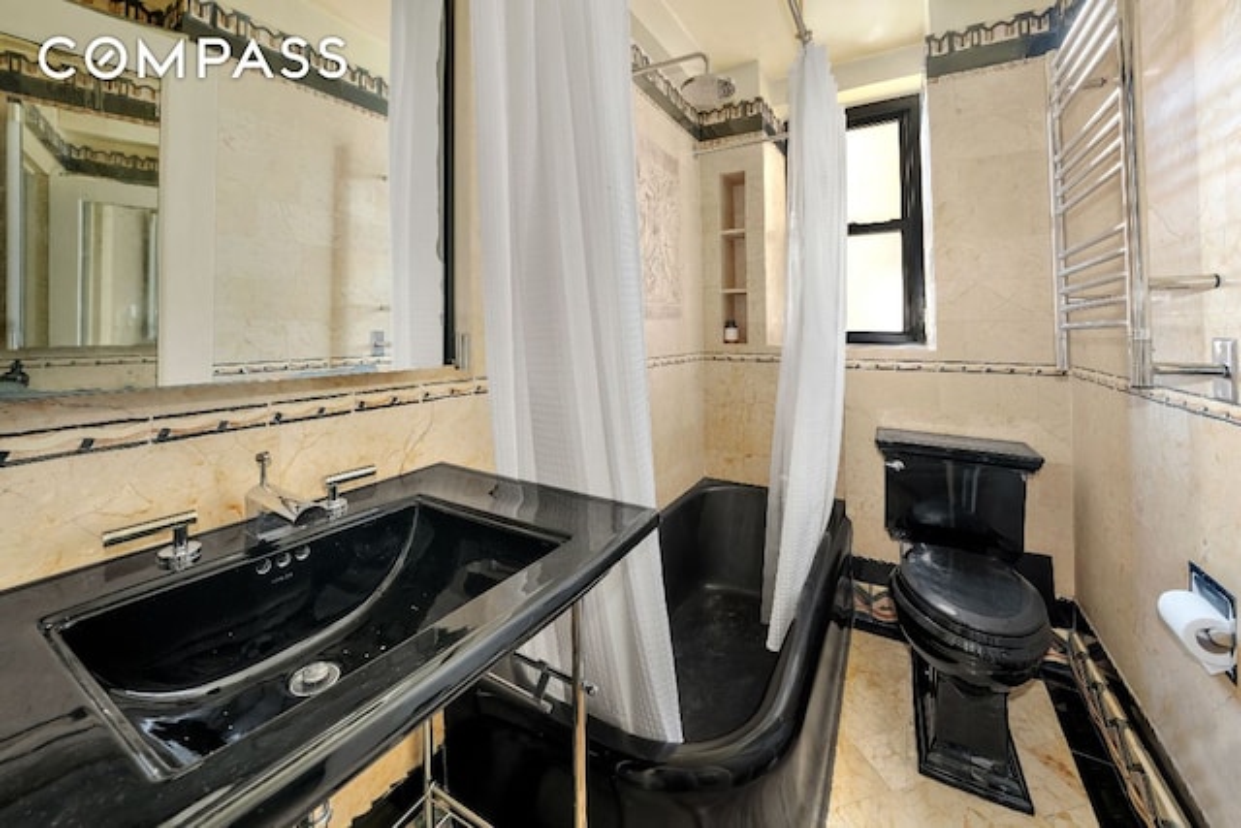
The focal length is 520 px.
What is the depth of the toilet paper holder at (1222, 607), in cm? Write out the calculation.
Edge pixels: (1188, 563), (1237, 679)
Real span ≈ 23.8 cm
Span in pixels = √((1237 − 1188)² + (679 − 563)²) = 126 px
Distance from the camera = focal length × real span / span in pixels = 520 × 23.8 / 126 = 98.2 cm
